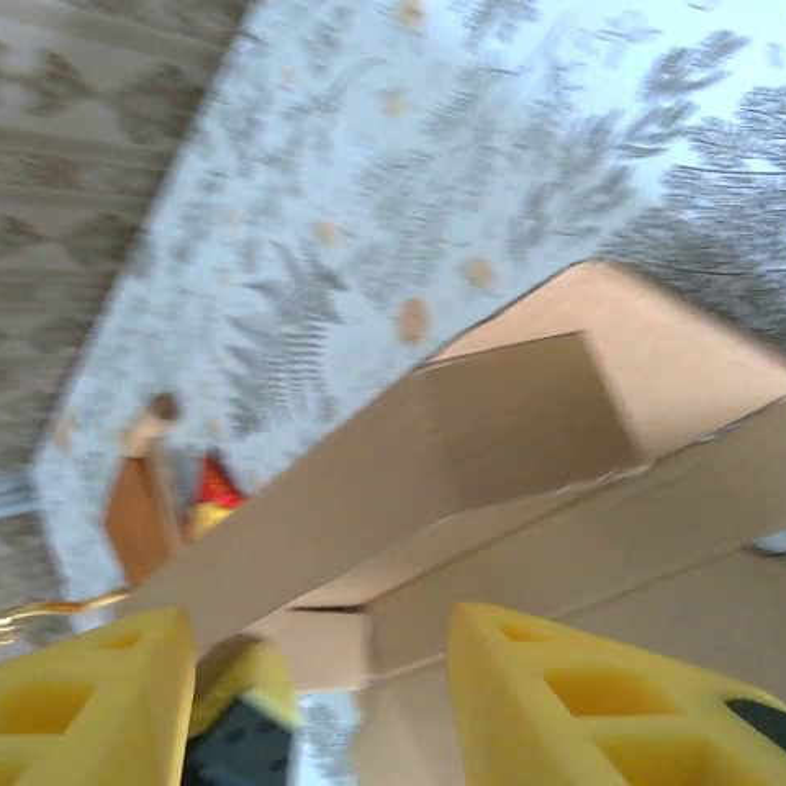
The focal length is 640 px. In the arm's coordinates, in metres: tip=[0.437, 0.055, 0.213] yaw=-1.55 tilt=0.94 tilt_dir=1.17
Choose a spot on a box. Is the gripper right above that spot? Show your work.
Box: at (593, 449)
Going straight down, the gripper lands at: (756, 458)
Offset right in the picture: about 0.002 m
Offset up in the picture: about 0.018 m
Picture right, in the arm's axes = (cos(yaw), sin(yaw)) = (cos(-1.55), sin(-1.55)) = (0.021, -1.000)
Picture up, in the arm's axes = (-sin(yaw), cos(yaw)) = (1.000, 0.021)
Move = offset right * picture right + offset up * picture up = 0.002 * (0.021, -1.000) + 0.018 * (1.000, 0.021) = (0.018, -0.002) m
Goal = tip + move = (0.437, 0.055) + (0.018, -0.002) = (0.455, 0.053) m
Distance to move = sqrt(0.018^2 + (-0.002)^2) = 0.018 m
Lined up (within 0.02 m)? 0.018 < 0.02, so yes
